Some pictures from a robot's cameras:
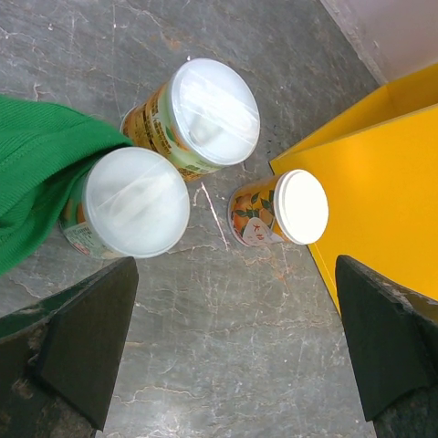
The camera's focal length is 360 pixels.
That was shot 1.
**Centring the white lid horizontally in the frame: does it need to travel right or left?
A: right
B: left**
A

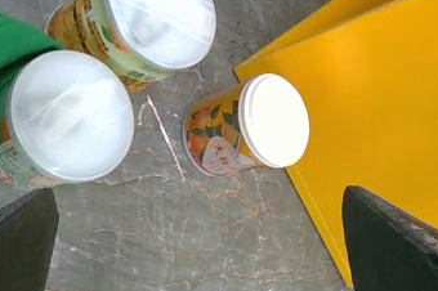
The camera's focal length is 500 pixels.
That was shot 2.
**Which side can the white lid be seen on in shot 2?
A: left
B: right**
A

